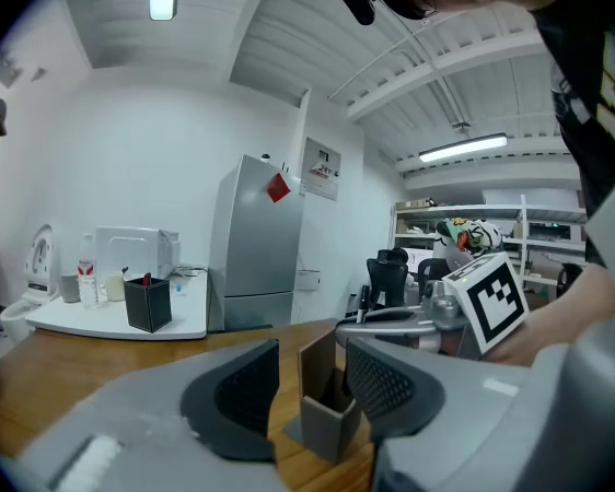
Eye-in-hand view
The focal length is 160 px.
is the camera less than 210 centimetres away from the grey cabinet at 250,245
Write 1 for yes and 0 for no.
1
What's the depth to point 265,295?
~100.9 centimetres
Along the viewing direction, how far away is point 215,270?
~103.3 centimetres
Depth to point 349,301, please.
~194.8 centimetres
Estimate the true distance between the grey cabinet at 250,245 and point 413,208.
~243.6 centimetres
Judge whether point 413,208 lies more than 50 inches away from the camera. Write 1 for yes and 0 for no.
1
